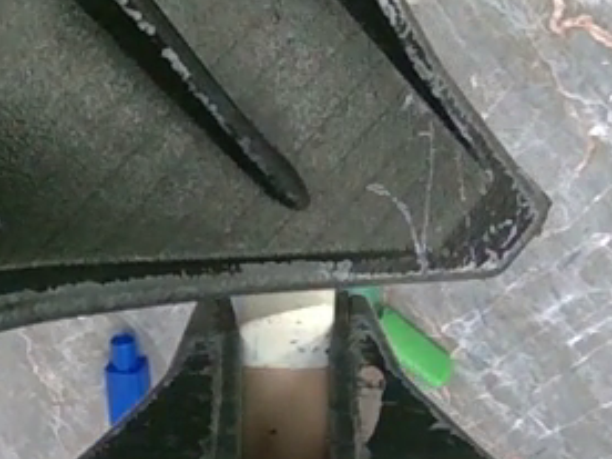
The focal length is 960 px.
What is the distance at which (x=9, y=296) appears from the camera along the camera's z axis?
0.299 feet

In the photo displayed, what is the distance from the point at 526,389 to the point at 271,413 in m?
0.24

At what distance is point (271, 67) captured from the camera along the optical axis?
0.343 feet

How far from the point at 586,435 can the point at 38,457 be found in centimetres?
19.8

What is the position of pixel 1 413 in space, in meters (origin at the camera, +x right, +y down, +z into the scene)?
(-0.112, 0.068, 0.355)

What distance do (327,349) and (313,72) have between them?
0.113ft

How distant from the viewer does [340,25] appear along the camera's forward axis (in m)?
0.11

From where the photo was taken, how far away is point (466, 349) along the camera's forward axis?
0.32 meters

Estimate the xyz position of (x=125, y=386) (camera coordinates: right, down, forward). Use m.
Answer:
(-0.062, 0.053, 0.329)

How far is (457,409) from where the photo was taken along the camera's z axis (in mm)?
326

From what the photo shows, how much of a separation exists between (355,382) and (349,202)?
0.02 meters

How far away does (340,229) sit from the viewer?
0.372 feet

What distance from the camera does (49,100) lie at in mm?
94

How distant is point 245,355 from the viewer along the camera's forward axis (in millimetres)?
116

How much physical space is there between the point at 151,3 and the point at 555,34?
0.20 meters

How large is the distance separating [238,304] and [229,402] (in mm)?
29

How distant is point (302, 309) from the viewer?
0.422ft

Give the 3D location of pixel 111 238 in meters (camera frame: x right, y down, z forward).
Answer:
(-0.020, 0.001, 0.100)
